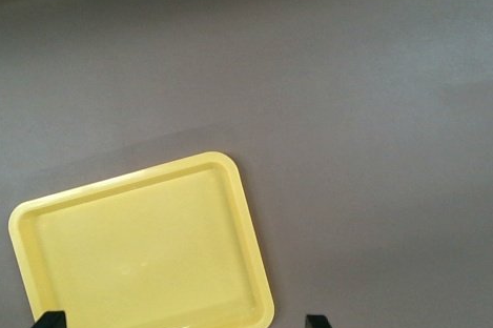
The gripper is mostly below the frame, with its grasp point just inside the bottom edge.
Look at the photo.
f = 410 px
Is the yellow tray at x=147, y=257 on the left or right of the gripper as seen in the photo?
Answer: left
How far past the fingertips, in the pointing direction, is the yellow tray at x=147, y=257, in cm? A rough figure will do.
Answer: about 42cm
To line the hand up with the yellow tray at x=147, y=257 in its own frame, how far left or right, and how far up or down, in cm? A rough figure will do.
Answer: 9cm left and 11cm down
